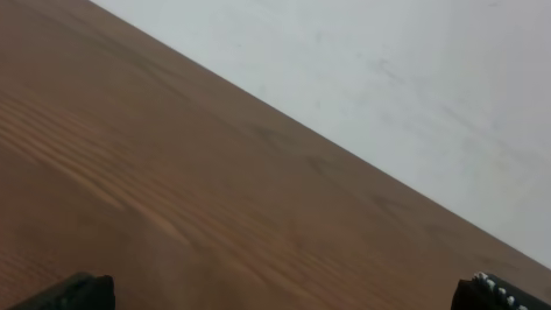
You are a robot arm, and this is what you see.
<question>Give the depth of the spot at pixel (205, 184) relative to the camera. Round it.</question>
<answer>0.39m</answer>
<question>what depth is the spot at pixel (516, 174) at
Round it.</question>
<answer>0.59m</answer>
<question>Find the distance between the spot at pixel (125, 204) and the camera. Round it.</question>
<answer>0.32m</answer>
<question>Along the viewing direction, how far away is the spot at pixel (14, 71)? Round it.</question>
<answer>0.38m</answer>
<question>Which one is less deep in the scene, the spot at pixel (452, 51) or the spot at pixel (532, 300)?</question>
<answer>the spot at pixel (532, 300)</answer>
